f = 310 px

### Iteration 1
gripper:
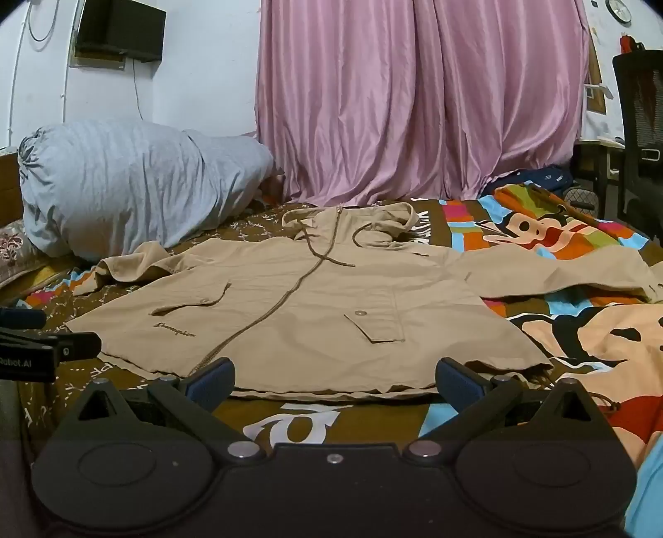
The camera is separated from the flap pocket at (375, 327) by 32.9 cm.
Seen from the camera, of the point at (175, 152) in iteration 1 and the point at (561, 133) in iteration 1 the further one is the point at (561, 133) in iteration 1.

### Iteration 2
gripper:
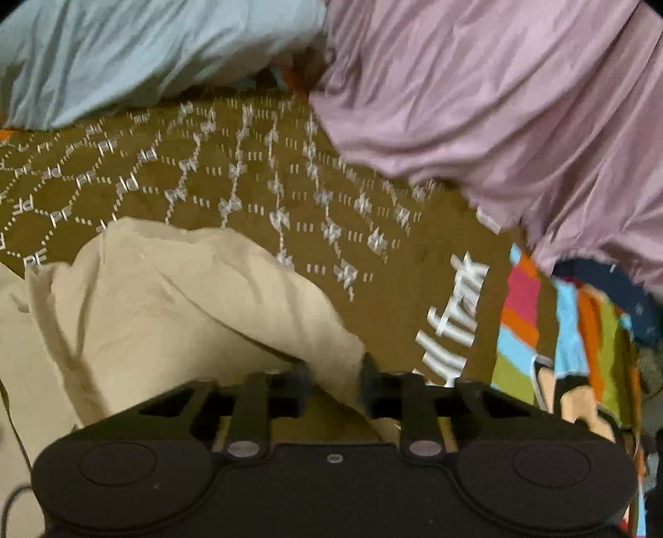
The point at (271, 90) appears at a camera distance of 68.3 cm.
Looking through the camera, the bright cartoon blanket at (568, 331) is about 48.4 cm away.

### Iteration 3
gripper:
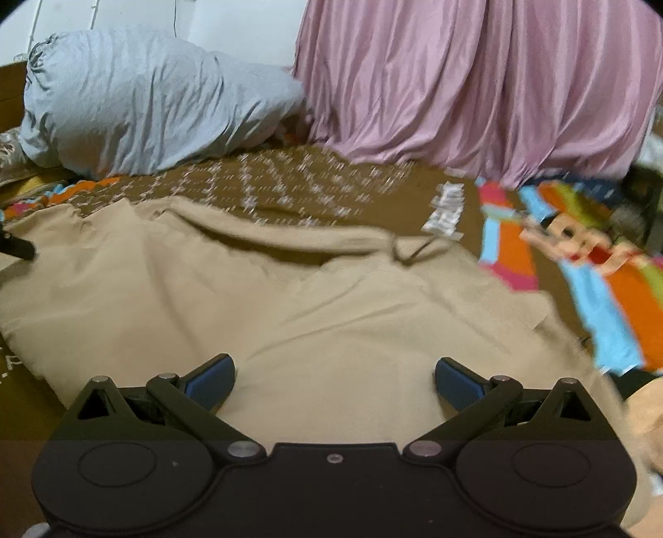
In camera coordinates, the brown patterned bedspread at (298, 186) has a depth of 60.5 cm.
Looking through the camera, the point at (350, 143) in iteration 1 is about 111.2 cm away.
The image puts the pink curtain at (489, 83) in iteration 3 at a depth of 87.9 cm.
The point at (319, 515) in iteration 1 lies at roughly 4.0 cm from the camera.
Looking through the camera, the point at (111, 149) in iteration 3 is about 57.6 cm away.
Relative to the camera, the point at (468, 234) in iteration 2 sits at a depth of 54.7 cm.
